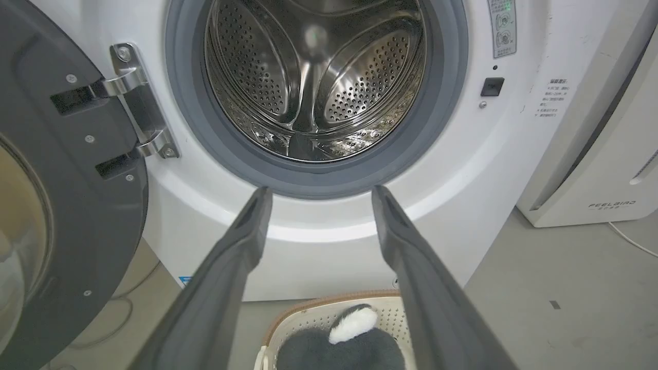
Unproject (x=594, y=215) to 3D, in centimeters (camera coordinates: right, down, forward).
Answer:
(77.0, 10.6, 68.4)

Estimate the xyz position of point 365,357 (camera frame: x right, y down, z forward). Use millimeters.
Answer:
(62, 286, 396)

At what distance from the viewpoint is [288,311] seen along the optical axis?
1.374ft

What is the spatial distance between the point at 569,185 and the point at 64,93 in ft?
3.080

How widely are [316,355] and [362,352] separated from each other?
7.5cm

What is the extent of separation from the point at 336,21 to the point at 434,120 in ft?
1.363

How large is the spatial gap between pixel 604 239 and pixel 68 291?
1.178 meters

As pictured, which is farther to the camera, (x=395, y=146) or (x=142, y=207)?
(x=395, y=146)

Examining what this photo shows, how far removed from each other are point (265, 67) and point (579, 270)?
0.974 meters

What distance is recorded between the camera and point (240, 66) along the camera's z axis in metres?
0.649

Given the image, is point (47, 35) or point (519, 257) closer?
point (47, 35)

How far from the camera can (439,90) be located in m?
0.300

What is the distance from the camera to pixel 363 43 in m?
0.622

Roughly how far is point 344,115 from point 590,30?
54.0 centimetres

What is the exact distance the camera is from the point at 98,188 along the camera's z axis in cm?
26.3

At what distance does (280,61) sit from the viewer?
0.643 metres

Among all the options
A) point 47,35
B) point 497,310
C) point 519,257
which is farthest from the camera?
point 519,257

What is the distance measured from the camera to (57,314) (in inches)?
10.78

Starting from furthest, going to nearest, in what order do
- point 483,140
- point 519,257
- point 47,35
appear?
point 519,257 > point 483,140 > point 47,35

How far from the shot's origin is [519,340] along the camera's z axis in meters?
0.505

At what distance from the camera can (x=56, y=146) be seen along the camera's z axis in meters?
0.224

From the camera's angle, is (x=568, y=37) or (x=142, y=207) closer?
(x=568, y=37)

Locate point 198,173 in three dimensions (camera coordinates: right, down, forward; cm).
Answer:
(-18.4, -0.7, 36.3)
